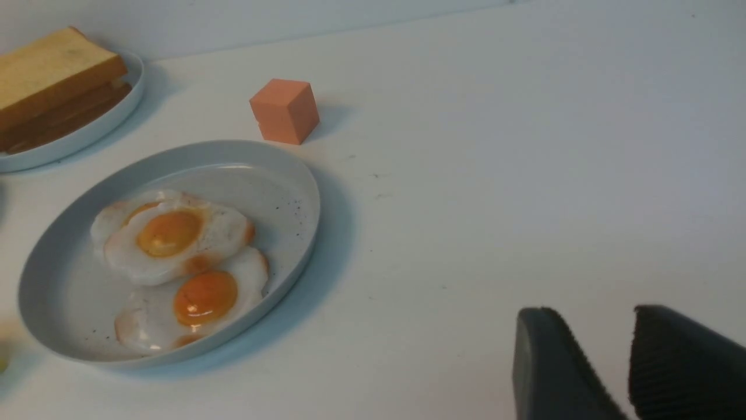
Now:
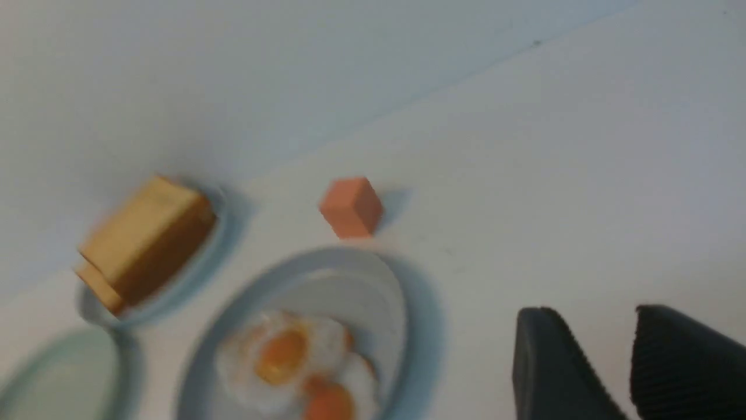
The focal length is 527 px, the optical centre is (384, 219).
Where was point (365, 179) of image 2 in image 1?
[308, 85]
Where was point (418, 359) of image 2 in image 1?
[319, 267]
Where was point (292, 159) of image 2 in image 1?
[230, 50]
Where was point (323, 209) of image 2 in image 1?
[254, 104]
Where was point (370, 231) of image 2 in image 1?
[301, 138]
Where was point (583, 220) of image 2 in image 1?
[514, 176]
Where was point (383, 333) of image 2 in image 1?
[288, 235]
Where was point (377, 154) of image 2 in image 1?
[325, 68]
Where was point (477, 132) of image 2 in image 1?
[431, 74]
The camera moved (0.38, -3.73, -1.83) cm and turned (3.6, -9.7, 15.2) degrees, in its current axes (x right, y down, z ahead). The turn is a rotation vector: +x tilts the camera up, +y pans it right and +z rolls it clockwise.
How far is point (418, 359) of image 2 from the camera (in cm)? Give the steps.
Match in image 1: (319, 267)
Lens distortion: small
Without the rotation = (319, 267) rotated by (-3.6, 9.7, -15.2) degrees = (427, 304)
Disparity in y = 304 - 359 = -55 px
Pixels from centre = 304 - 219 = 85 px
Depth = (focal length * move down - pixels from centre * move ahead) / disparity = (527 * (-3.73) - 85 * (-1.83)) / (-55) = (-1965.71 - (-155.55)) / (-55) = -1810.16 / (-55) = 32.9 cm
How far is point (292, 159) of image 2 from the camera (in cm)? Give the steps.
Match in image 1: (230, 50)
Lens distortion: small
Without the rotation = (230, 50) rotated by (-3.6, 9.7, -15.2) degrees = (292, 123)
Disparity in y = 123 - 159 = -36 px
Pixels from centre = 123 - 219 = -96 px
Depth = (focal length * move down - pixels from centre * move ahead) / disparity = (527 * (-3.73) - (-96) * (-1.83)) / (-36) = (-1965.71 - 175.68) / (-36) = -2141.39 / (-36) = 59.5 cm
